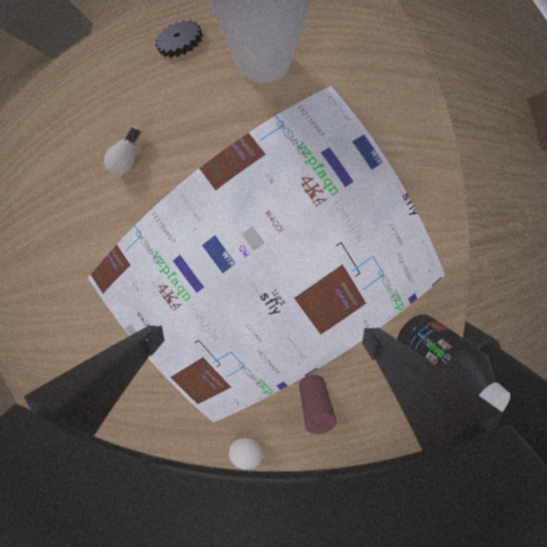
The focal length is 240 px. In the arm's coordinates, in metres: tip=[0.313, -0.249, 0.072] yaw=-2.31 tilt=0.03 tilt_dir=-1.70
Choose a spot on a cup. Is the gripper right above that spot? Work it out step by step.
Cup: at (262, 34)
Going straight down, the gripper lands at: (265, 288)
Error right in the image ≈ 0.001 m
Error up in the image ≈ 0.176 m
Image right, in the arm's axes = (cos(yaw), sin(yaw)) = (cos(-2.31), sin(-2.31)) = (-0.674, -0.739)
Image up, in the arm's axes = (-sin(yaw), cos(yaw)) = (0.739, -0.674)
Move = error right × image right + error up × image up = 0.001 × (-0.674, -0.739) + 0.176 × (0.739, -0.674) = (0.129, -0.119) m
New position = tip + move = (0.313, -0.249) + (0.129, -0.119) = (0.442, -0.368) m
Distance to move = √(0.129² + (-0.119)²) = 0.176 m
Lined up (within 0.02 m)? 0.176 ≥ 0.02, so no
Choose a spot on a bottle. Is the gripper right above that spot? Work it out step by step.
Bottle: at (453, 357)
Going straight down, the gripper lands at: (265, 288)
Error right in the image ≈ 0.141 m
Error up in the image ≈ -0.036 m
Image right, in the arm's axes = (cos(yaw), sin(yaw)) = (cos(-2.31), sin(-2.31)) = (-0.674, -0.739)
Image up, in the arm's axes = (-sin(yaw), cos(yaw)) = (0.739, -0.674)
Move = error right × image right + error up × image up = 0.141 × (-0.674, -0.739) + (-0.036) × (0.739, -0.674) = (-0.122, -0.080) m
New position = tip + move = (0.313, -0.249) + (-0.122, -0.080) = (0.191, -0.329) m
Distance to move = √((-0.122)² + (-0.080)²) = 0.146 m
Lined up (within 0.02 m)? 0.146 ≥ 0.02, so no
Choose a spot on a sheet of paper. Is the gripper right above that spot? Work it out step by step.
Sheet of paper: at (271, 258)
Going straight down, the gripper lands at: (265, 288)
Error right in the image ≈ 0.005 m
Error up in the image ≈ 0.026 m
Image right, in the arm's axes = (cos(yaw), sin(yaw)) = (cos(-2.31), sin(-2.31)) = (-0.674, -0.739)
Image up, in the arm's axes = (-sin(yaw), cos(yaw)) = (0.739, -0.674)
Move = error right × image right + error up × image up = 0.005 × (-0.674, -0.739) + 0.026 × (0.739, -0.674) = (0.016, -0.021) m
New position = tip + move = (0.313, -0.249) + (0.016, -0.021) = (0.329, -0.270) m
Distance to move = √(0.016² + (-0.021)²) = 0.026 m
Lined up (within 0.02 m)? 0.026 ≥ 0.02, so no
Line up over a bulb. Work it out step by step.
Bulb: at (122, 153)
Going straight down, the gripper lands at: (265, 288)
Error right in the image ≈ -0.115 m
Error up in the image ≈ 0.119 m
Image right, in the arm's axes = (cos(yaw), sin(yaw)) = (cos(-2.31), sin(-2.31)) = (-0.674, -0.739)
Image up, in the arm's axes = (-sin(yaw), cos(yaw)) = (0.739, -0.674)
Move = error right × image right + error up × image up = -0.115 × (-0.674, -0.739) + 0.119 × (0.739, -0.674) = (0.165, 0.005) m
New position = tip + move = (0.313, -0.249) + (0.165, 0.005) = (0.478, -0.244) m
Distance to move = √(0.165² + 0.005²) = 0.165 m
Lined up already (within 0.02 m)? 0.165 ≥ 0.02, so no
